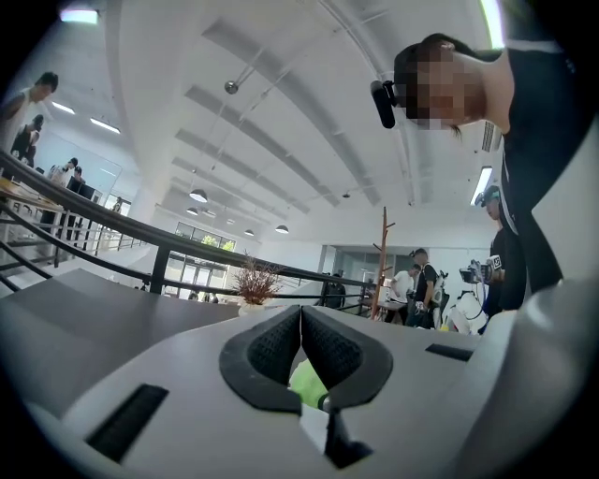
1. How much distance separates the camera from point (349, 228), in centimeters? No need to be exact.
~499 cm
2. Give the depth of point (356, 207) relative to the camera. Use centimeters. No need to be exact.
~512 cm
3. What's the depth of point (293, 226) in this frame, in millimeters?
~6732 mm
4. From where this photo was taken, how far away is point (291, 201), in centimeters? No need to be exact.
~580 cm
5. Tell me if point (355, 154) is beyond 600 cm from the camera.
No
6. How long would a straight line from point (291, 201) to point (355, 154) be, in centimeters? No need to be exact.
~337 cm
